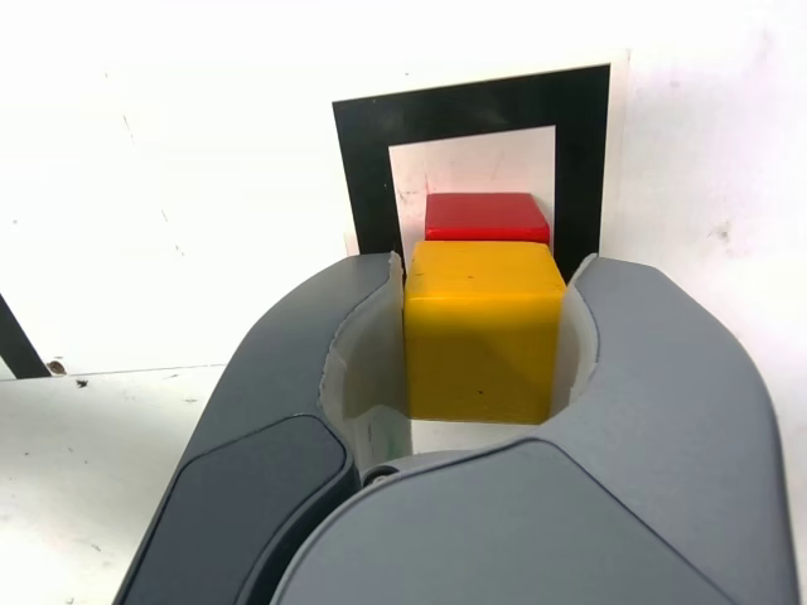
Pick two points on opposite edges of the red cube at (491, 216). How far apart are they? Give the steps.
Real span ≈ 3.9 cm
Edge pixels: (426, 215), (545, 218)
Span in pixels = √((545 − 426)² + (218 − 215)²) = 119 px
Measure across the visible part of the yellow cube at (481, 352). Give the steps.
Real span ≈ 5.0 cm
Edge pixels: (478, 420), (486, 242)
Span in pixels = √((486 − 478)² + (420 − 242)²) = 178 px
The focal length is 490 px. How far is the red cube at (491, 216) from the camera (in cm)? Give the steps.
Depth = focal length × real span ÷ span in pixels = 490 × 3.9 ÷ 119 = 16.1 cm
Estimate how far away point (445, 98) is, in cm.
17.5
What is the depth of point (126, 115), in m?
0.183
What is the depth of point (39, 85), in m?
0.180
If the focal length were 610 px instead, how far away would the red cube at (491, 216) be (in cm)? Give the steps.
Depth = focal length × real span ÷ span in pixels = 610 × 3.9 ÷ 119 = 20.0 cm
